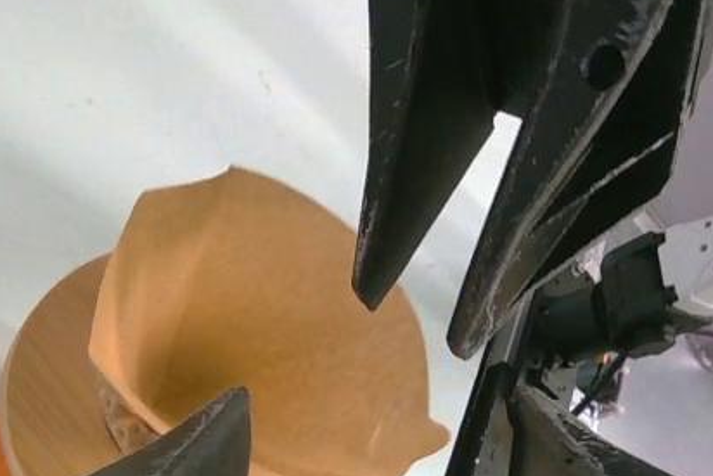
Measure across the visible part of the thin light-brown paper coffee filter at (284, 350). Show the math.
Real size: about 11.0 cm
Edge pixels: (122, 239), (432, 451)
Apparent size = sqrt((432 - 122)^2 + (451 - 239)^2) = 376 px
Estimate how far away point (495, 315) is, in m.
0.180
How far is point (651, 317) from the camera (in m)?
0.524
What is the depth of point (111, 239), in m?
0.398
